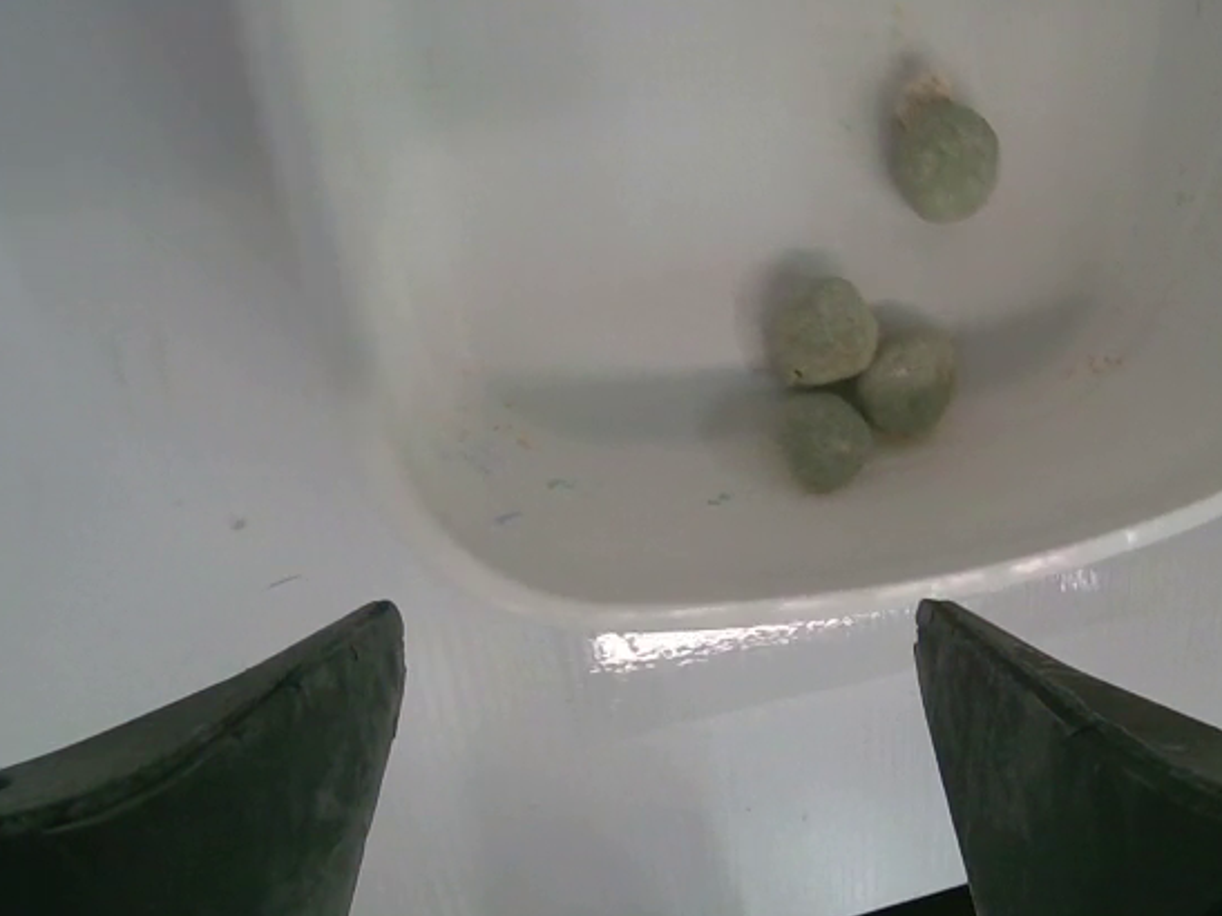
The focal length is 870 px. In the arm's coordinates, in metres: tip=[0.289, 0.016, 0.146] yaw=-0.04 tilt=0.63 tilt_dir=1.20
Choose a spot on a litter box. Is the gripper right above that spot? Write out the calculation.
Litter box: pixel (561, 186)
Spot straight below the gripper: (568, 464)
Offset right in the image ≈ 0.002 m
Offset up in the image ≈ 0.080 m
Image right, in the arm's axes = (cos(yaw), sin(yaw)) = (cos(-0.04), sin(-0.04)) = (0.999, -0.040)
Image up, in the arm's axes = (-sin(yaw), cos(yaw)) = (0.040, 0.999)
Move = offset right * image right + offset up * image up = 0.002 * (0.999, -0.040) + 0.080 * (0.040, 0.999) = (0.005, 0.080) m
New position = tip + move = (0.289, 0.016) + (0.005, 0.080) = (0.294, 0.096) m
Length of the move = sqrt(0.005^2 + 0.080^2) = 0.080 m
Lined up (within 0.02 m)? 0.080 >= 0.02, so no
